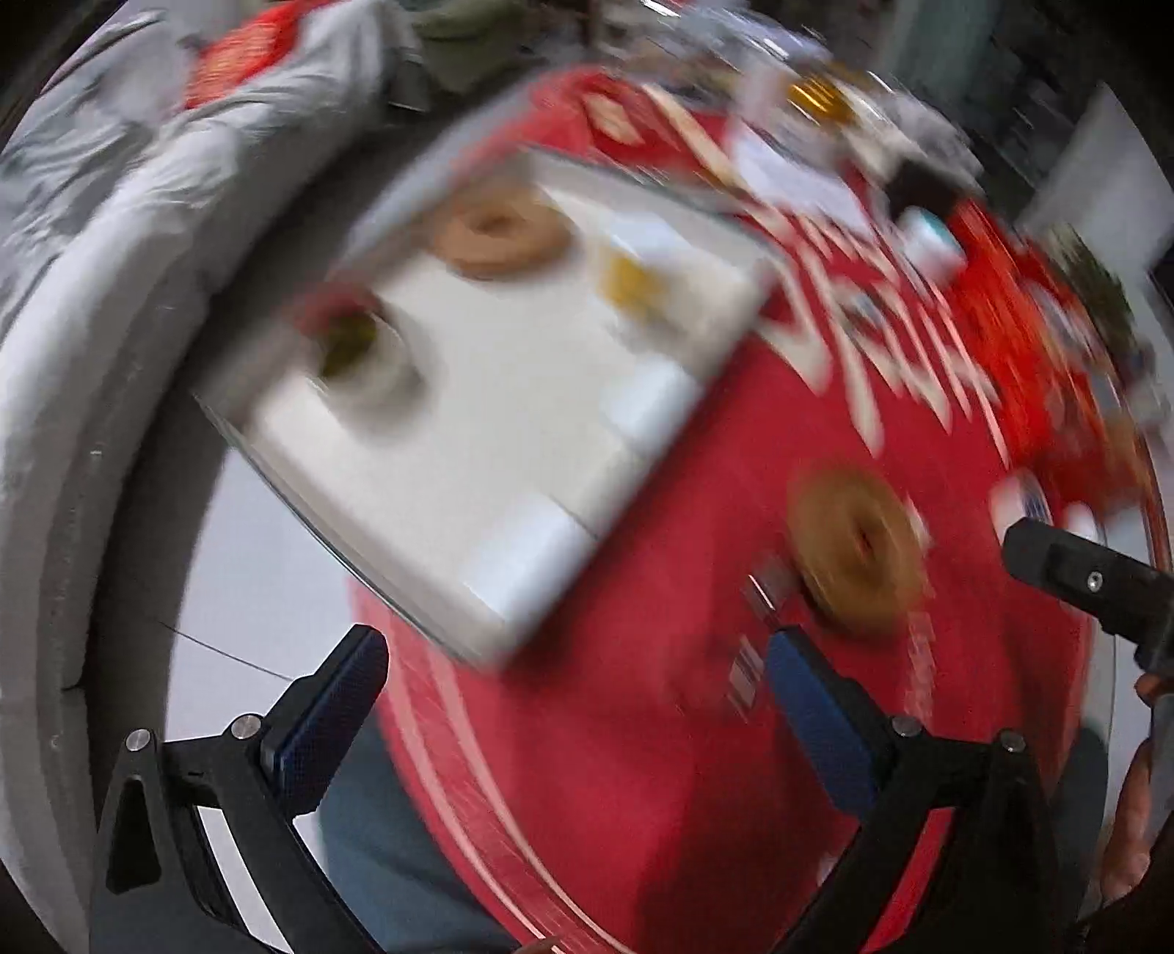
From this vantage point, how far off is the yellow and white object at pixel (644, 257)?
Roughly 177 mm.
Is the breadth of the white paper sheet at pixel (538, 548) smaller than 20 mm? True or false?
False.
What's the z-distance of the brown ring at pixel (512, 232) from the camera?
Roughly 231 mm.
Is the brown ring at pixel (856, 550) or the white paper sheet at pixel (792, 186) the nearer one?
The brown ring.
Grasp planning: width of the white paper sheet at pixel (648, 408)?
Roughly 35 mm.
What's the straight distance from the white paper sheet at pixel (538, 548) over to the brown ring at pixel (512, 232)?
Roughly 187 mm.
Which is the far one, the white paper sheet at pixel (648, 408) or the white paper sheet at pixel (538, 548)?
The white paper sheet at pixel (648, 408).
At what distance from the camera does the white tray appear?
Roughly 187 mm.
